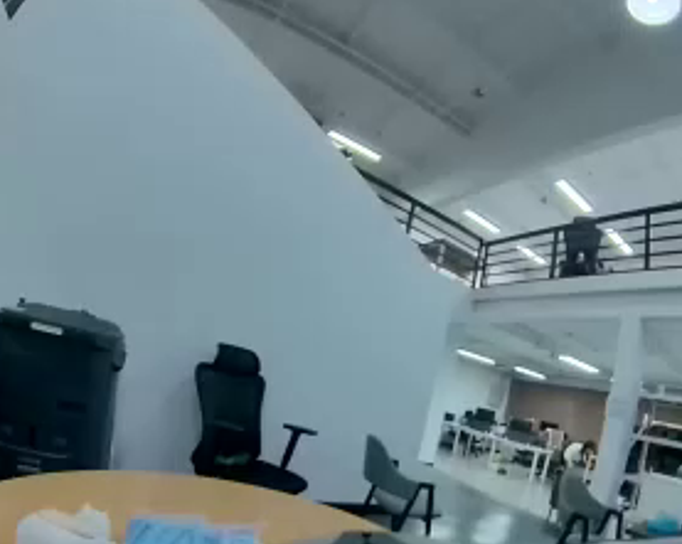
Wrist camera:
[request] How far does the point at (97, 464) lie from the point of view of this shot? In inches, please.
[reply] Around 52.1 in.
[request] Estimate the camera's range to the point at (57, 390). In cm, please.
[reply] Maybe 125.7 cm.
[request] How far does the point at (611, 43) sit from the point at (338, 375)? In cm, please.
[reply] About 433.7 cm apart.
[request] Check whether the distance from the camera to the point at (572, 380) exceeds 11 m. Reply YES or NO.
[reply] NO
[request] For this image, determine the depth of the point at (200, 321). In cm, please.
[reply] The camera is 219.9 cm from the point at (200, 321).
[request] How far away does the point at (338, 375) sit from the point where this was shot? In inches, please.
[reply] 107.1 in, roughly.
